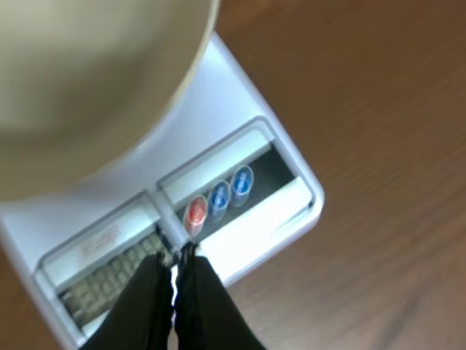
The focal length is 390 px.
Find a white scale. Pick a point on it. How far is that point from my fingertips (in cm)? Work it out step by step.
Where the fingertips would meet: at (173, 278), depth: about 9.5 cm
White scale: at (217, 167), depth: about 20.7 cm
Forward = object depth - fingertip depth = 20.7 - 9.5 = 11.2 cm
Right of the fingertips: about 2.3 cm
Down from the fingertips: about -1.9 cm
Distance = sqrt(forward^2 + right^2 + down^2) = sqrt(11.2^2 + 2.3^2 + (-1.9)^2) = 11.6 cm
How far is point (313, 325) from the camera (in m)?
0.210
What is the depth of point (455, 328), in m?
0.207
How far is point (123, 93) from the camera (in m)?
0.186
